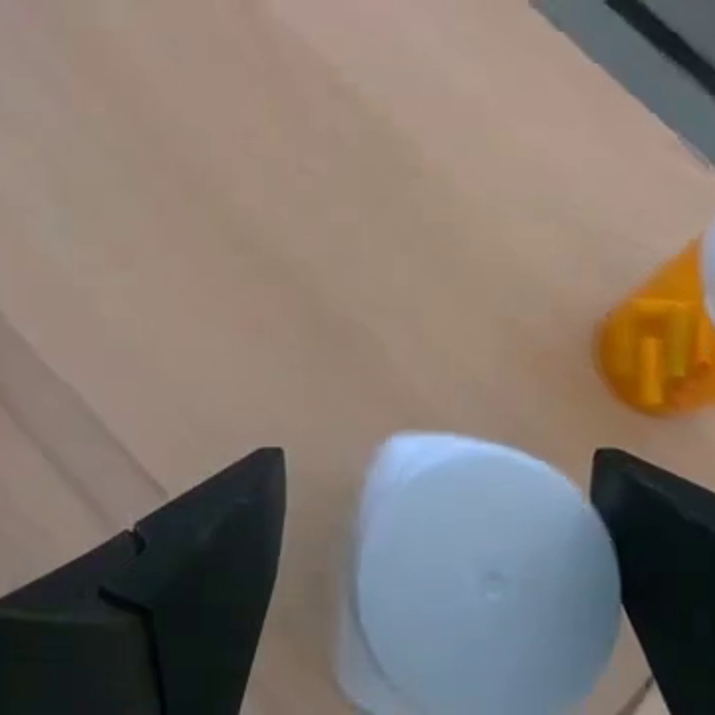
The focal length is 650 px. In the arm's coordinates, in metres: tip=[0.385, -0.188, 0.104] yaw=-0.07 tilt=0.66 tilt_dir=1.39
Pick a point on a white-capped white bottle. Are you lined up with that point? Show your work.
White-capped white bottle: at (481, 567)
Going straight down, the gripper lands at: (449, 468)
Offset right in the picture ≈ 0.001 m
Offset up in the picture ≈ -0.016 m
Picture right, in the arm's axes = (cos(yaw), sin(yaw)) = (cos(-0.07), sin(-0.07)) = (0.998, -0.070)
Picture up, in the arm's axes = (-sin(yaw), cos(yaw)) = (0.070, 0.998)
Move = offset right * picture right + offset up * picture up = 0.001 * (0.998, -0.070) + (-0.016) * (0.070, 0.998) = (0.000, -0.016) m
Goal = tip + move = (0.385, -0.188) + (0.000, -0.016) = (0.385, -0.204) m
Distance to move = sqrt(0.000^2 + (-0.016)^2) = 0.016 m
Lined up (within 0.02 m)? 0.016 < 0.02, so yes
